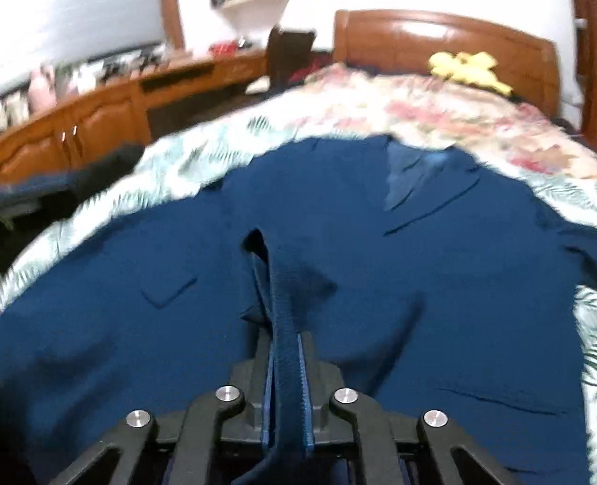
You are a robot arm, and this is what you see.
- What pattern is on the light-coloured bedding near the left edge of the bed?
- It has a green leaf pattern on a white background.
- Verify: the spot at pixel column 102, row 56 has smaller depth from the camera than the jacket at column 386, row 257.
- No
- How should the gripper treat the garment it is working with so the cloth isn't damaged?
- Grip gently, don't yank it.
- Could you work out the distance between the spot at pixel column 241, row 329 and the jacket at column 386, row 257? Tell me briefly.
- Just about 14.3cm.
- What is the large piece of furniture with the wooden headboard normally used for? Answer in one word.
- Sleeping
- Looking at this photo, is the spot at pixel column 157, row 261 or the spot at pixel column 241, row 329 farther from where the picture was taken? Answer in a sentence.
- The spot at pixel column 157, row 261 is deeper.
